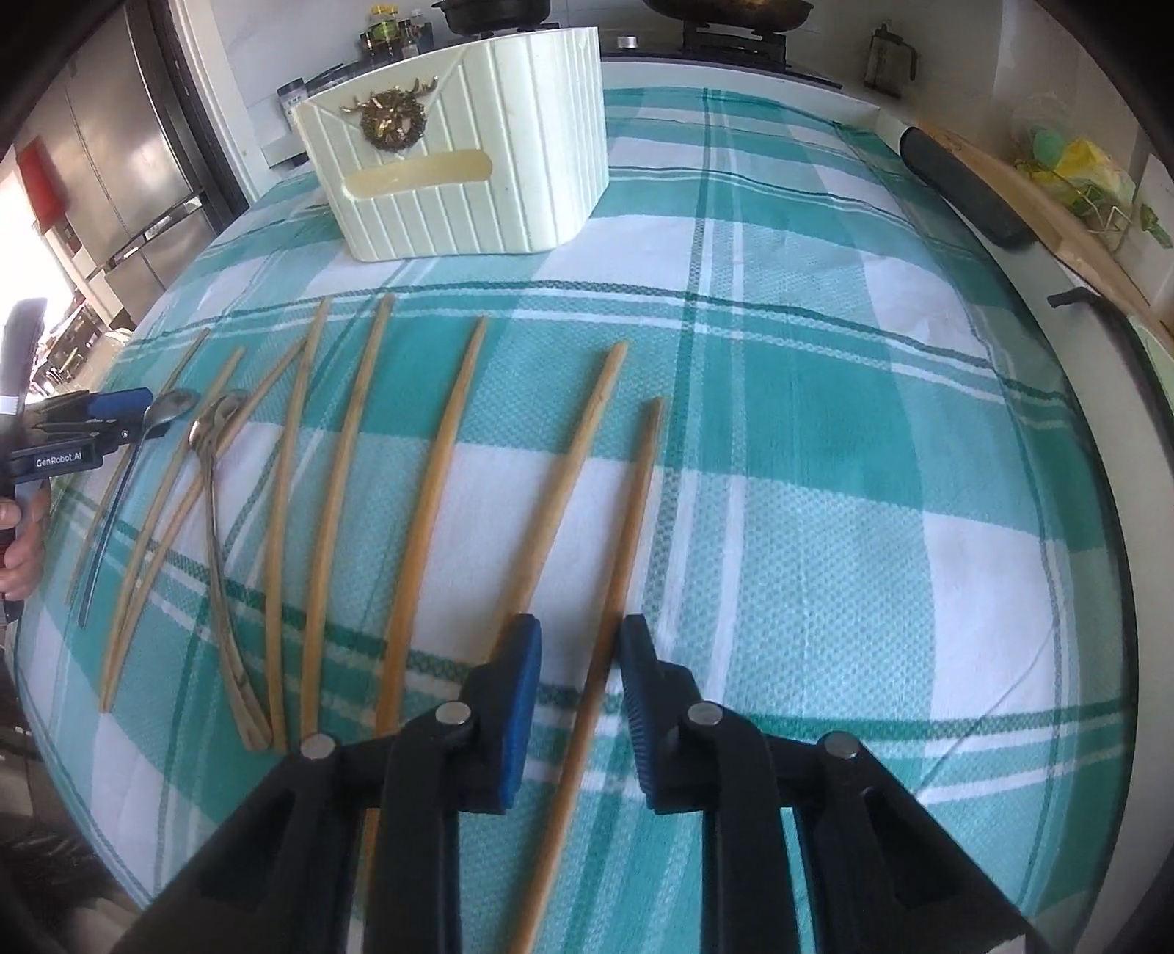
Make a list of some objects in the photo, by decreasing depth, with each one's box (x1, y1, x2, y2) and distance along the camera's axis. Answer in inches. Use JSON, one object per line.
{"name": "wooden chopstick", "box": [489, 341, 627, 657], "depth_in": 5.5}
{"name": "wooden chopstick", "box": [374, 318, 487, 735], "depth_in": 5.0}
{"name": "metal spoon", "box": [189, 390, 272, 751], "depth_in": 4.5}

